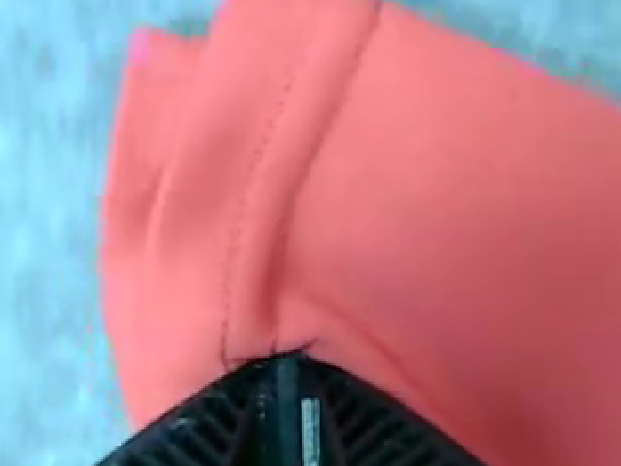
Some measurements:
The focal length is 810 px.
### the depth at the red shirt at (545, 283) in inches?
Roughly 4.9 inches.

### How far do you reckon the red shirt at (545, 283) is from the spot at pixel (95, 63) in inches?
Roughly 3.0 inches.

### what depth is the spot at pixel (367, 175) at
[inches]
Roughly 4.8 inches.

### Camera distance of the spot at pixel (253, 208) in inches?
Roughly 4.8 inches.

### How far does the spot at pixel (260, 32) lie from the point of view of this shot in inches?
Roughly 4.7 inches.

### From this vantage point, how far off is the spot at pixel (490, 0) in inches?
Roughly 4.8 inches.

